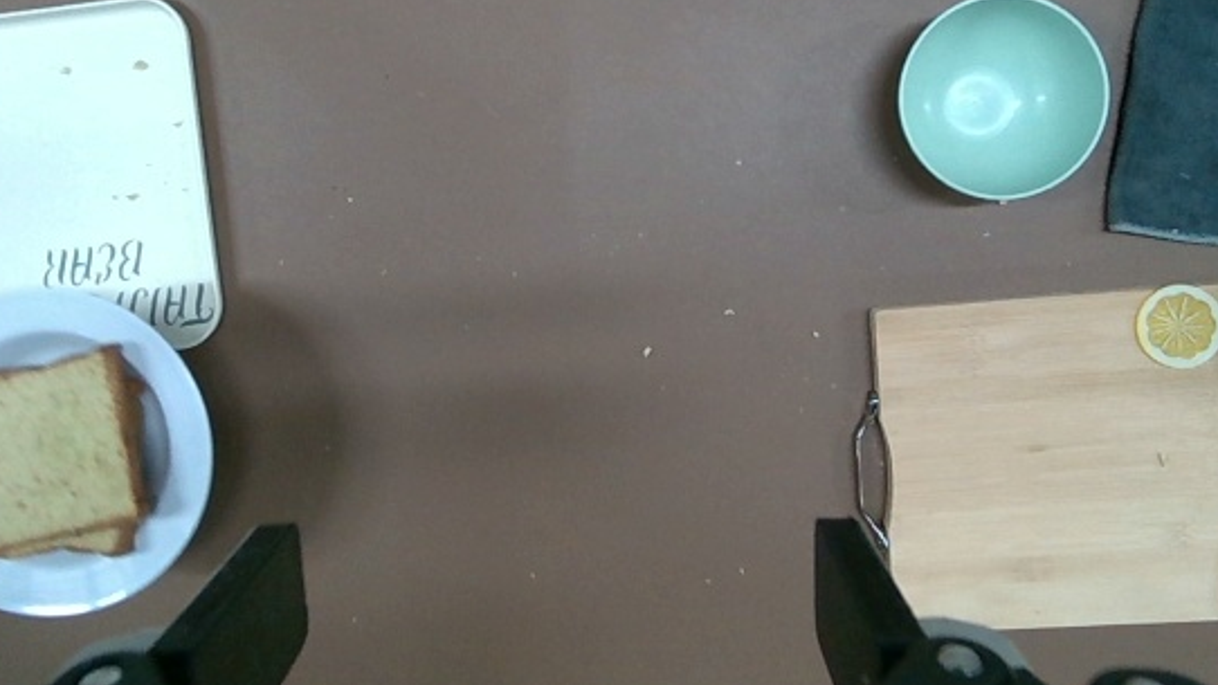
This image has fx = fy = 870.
Measuring x from the photo's centre, increasing to the left, is the plate located at (16, 329)'s horizontal error negative or positive? positive
To reach the green bowl located at (1005, 75) from the image centre, should the gripper move away from or towards the image's left edge? away from
